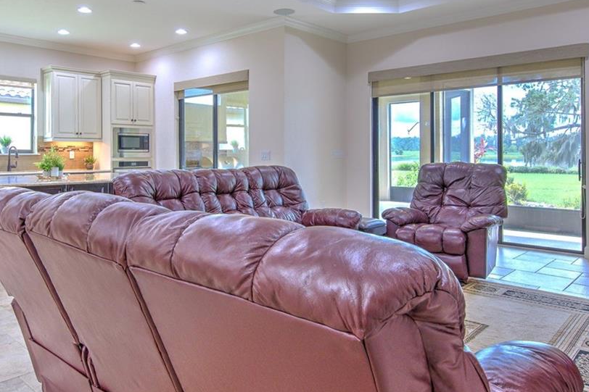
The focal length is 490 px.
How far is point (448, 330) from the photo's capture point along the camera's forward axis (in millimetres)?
793

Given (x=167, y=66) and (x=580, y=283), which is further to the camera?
(x=167, y=66)

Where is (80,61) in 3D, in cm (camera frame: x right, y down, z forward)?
(-358, -225, 766)

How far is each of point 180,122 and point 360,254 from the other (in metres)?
7.42

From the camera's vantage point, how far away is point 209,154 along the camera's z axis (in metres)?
7.73

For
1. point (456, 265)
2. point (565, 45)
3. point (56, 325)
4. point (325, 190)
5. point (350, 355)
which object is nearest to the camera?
point (350, 355)

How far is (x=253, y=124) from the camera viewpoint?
661 centimetres

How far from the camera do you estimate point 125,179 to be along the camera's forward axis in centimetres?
366

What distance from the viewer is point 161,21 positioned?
20.2 feet

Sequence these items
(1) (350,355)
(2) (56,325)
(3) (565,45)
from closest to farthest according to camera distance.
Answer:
(1) (350,355) < (2) (56,325) < (3) (565,45)

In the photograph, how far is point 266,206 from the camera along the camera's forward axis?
449 centimetres

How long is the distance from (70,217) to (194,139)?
668cm

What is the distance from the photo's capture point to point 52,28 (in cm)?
637

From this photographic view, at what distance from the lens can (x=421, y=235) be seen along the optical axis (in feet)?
14.6

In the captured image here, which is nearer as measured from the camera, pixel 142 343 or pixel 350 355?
pixel 350 355

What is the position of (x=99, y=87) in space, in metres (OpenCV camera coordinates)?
(-3.21, -1.79, 7.58)

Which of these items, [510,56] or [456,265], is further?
[510,56]

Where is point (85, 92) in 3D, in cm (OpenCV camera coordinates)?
(-336, -167, 742)

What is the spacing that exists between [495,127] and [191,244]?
5.92 m

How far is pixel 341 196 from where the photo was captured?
7133 mm

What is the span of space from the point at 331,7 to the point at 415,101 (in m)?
1.78

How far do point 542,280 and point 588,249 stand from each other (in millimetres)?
1298

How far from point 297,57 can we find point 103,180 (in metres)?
2.95
